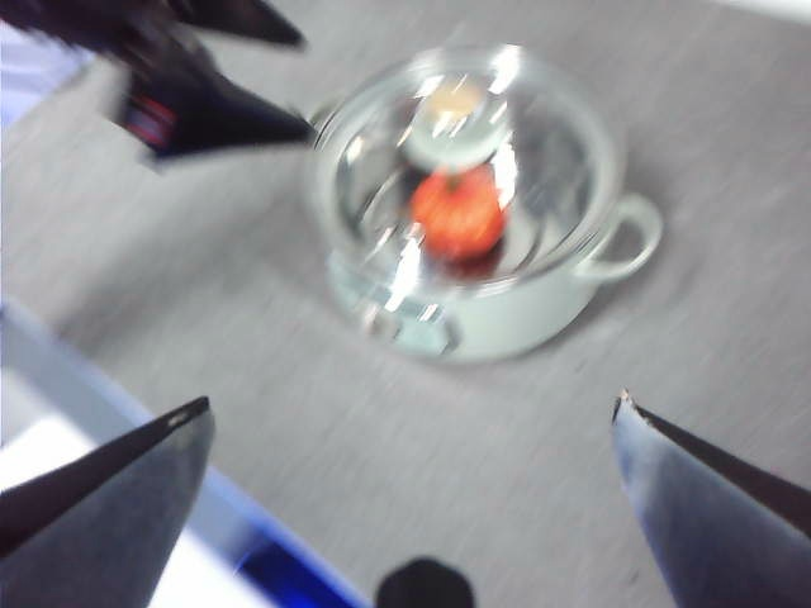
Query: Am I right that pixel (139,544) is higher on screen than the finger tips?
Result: No.
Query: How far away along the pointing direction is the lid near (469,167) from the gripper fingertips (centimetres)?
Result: It's 31.5 centimetres.
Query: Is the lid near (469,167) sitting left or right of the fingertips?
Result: Going by the photo, right.
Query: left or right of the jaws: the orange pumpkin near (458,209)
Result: Right, judging by the image.
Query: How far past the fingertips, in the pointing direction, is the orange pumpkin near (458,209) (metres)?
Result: About 0.344 metres.
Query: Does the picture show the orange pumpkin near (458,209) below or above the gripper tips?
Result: In the picture, the orange pumpkin near (458,209) is above the gripper tips.
